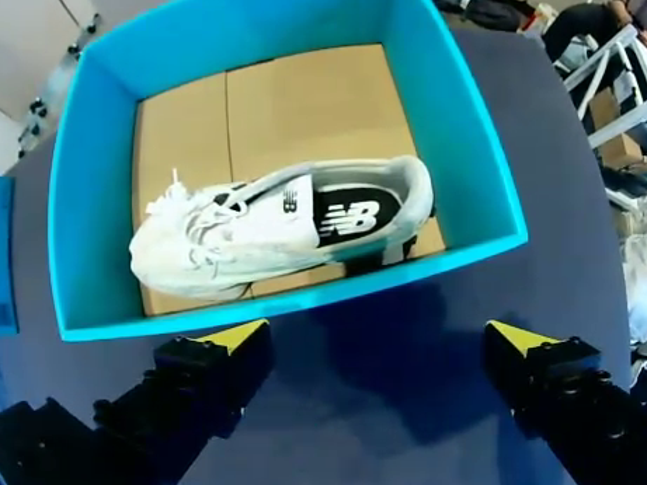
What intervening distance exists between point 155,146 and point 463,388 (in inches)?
18.64

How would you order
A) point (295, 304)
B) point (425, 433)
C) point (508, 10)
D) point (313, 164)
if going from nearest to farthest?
point (295, 304), point (313, 164), point (425, 433), point (508, 10)

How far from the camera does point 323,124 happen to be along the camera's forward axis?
31.7 centimetres

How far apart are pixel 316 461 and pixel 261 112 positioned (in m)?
0.41

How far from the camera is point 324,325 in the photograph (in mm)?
299

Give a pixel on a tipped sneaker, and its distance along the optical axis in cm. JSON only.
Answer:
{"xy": [261, 233], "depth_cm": 20.8}

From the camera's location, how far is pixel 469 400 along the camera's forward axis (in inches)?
11.14

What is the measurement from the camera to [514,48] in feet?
1.09

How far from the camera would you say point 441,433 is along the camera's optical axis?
280 mm

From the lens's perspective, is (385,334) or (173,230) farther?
(385,334)

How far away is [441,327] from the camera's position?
11.58 inches

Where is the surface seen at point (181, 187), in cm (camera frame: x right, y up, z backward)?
(-11.9, 4.2, -22.2)

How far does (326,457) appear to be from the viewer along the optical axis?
28.2cm

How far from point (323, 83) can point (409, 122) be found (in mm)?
115

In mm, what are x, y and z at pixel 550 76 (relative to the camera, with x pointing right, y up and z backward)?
(370, 279, -327)

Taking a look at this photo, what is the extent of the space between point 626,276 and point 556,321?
42.7 cm

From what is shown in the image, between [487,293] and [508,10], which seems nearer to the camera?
[487,293]

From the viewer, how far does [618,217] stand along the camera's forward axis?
1.04 metres
